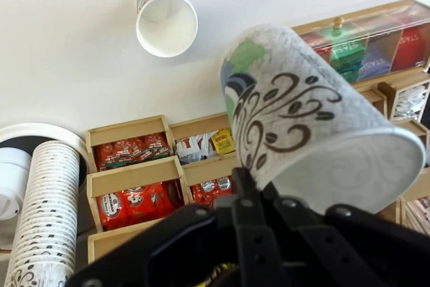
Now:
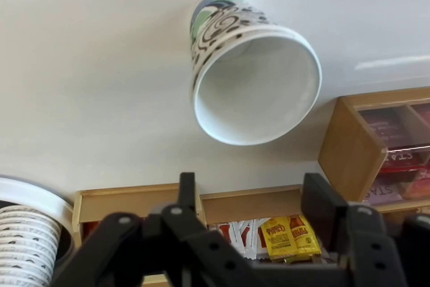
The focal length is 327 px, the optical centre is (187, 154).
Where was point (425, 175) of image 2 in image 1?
hidden
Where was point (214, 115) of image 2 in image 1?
[151, 47]
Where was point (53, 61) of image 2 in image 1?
[63, 39]
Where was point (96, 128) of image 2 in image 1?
[92, 81]
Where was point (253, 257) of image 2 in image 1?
[206, 154]
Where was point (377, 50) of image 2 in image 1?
[252, 7]
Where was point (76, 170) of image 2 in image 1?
[84, 113]
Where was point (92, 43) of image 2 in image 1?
[83, 25]
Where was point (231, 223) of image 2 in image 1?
[190, 137]
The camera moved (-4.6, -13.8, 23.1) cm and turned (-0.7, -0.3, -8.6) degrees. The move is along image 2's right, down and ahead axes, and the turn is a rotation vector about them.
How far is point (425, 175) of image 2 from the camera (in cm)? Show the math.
Match in image 1: hidden, so can't triangulate
Depth ≈ 38.2 cm
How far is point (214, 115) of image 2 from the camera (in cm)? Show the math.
Match in image 1: (151, 47)
Lens distortion: small
Without the rotation = (151, 47) rotated by (0.7, 0.3, 8.6) degrees = (169, 39)
Disparity in y = 39 - 115 = -76 px
Pixels from centre = 39 - 154 = -115 px
Depth = (focal length * move down - pixels from centre * move ahead) / disparity = (327 * (-13.8) - (-115) * 23.1) / (-76) = (-4512.6 - (-2656.5)) / (-76) = -1856.1 / (-76) = 24.4 cm
